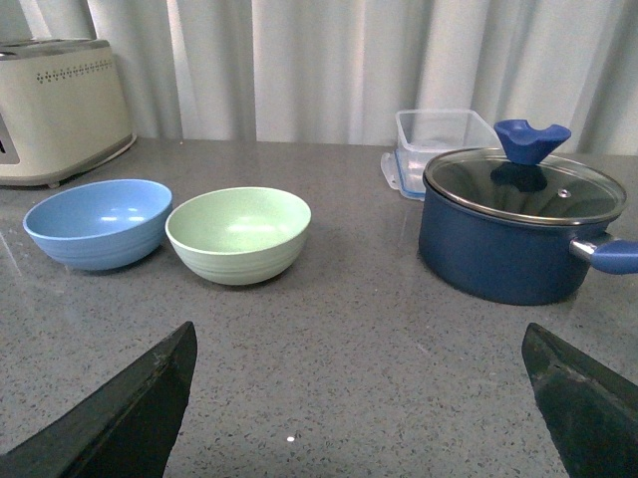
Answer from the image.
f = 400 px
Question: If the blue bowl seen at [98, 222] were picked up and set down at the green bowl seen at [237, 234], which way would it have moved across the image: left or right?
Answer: right

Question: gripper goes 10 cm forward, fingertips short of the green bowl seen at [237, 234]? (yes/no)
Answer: yes

